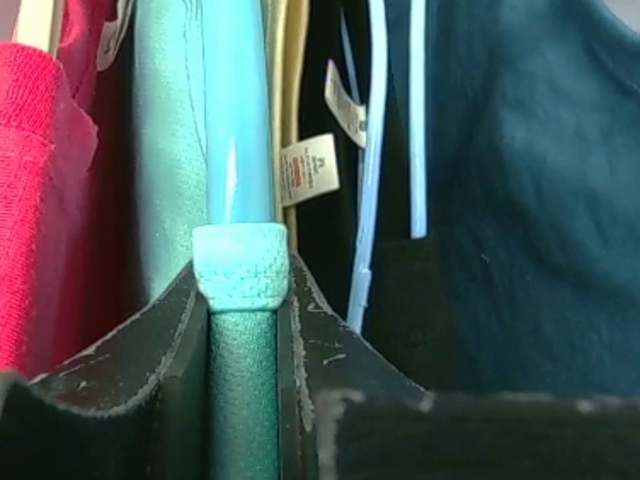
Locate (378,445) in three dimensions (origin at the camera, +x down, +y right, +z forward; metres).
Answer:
(0.010, 0.003, 0.033)

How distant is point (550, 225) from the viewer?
0.263m

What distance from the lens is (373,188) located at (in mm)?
166

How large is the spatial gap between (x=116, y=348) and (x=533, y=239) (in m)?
0.221

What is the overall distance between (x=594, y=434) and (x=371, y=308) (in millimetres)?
138

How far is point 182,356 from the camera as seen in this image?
8.6 cm

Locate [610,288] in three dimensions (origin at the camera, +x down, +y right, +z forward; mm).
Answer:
(16, 97, 231)

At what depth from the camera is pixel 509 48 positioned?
0.293 metres

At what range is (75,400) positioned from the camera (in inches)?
2.68

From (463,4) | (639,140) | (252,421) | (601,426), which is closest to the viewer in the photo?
(601,426)

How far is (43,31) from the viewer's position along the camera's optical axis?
13.1cm

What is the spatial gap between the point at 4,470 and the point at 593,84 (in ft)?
0.809

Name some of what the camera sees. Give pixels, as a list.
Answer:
- light-blue hanger [234, 97]

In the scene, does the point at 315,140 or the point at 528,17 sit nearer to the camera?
the point at 315,140

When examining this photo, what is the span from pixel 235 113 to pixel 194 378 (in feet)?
0.166

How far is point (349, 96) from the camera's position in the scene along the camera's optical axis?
25.7 cm

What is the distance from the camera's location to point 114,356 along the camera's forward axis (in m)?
0.086

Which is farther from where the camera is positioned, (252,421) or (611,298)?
(611,298)
